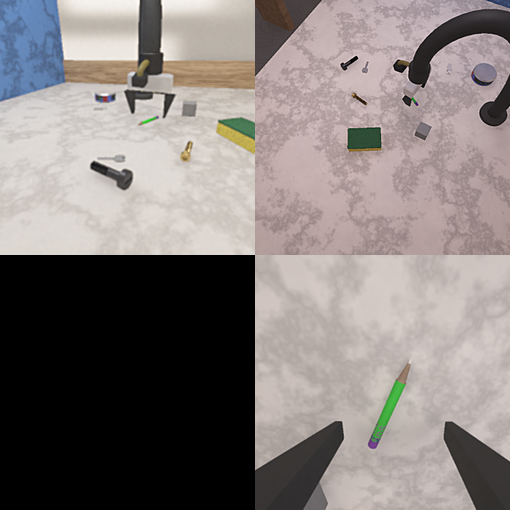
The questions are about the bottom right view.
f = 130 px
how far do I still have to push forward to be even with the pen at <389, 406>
0.005 meters
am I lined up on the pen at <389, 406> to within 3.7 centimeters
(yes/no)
yes
